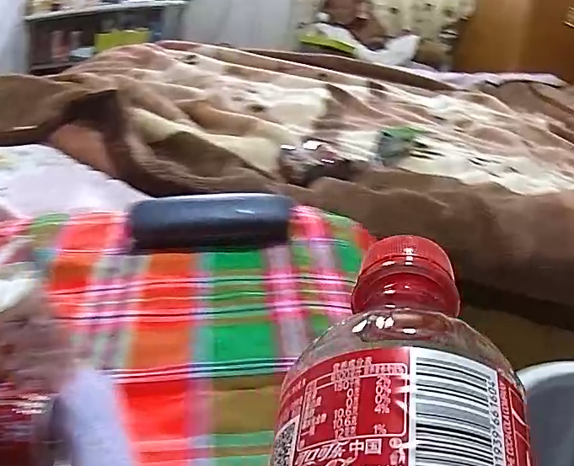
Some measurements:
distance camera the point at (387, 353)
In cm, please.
It's roughly 10.0 centimeters from the lens.
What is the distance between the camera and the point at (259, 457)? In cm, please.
24.0 centimeters or so.
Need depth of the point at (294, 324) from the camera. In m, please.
I'd say 0.341 meters.
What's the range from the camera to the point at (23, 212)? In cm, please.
Roughly 63.1 centimeters.
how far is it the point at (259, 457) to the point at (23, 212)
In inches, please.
Roughly 21.2 inches in a straight line.
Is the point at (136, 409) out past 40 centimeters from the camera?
No
